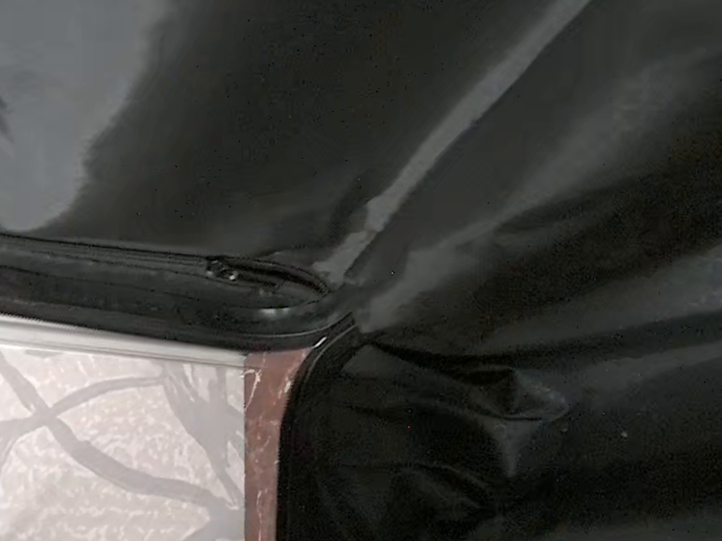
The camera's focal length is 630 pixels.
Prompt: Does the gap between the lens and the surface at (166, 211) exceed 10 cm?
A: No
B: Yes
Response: B

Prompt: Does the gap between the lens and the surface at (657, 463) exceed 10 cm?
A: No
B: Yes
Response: B

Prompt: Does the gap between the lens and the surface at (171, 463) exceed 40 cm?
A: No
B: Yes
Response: B

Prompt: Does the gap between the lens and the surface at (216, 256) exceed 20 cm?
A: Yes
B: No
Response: A

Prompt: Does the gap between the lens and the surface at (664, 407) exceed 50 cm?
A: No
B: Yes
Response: A

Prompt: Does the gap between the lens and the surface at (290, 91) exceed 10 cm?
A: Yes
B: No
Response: A

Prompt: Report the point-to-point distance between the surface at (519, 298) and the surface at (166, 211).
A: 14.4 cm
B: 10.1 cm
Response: A

